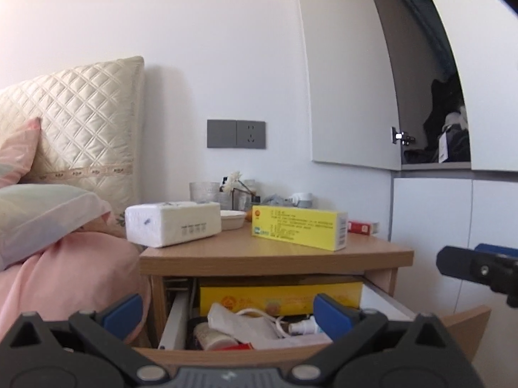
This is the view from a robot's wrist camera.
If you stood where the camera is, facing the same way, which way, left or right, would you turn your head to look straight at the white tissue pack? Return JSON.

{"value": "left"}

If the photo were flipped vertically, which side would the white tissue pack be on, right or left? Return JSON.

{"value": "left"}

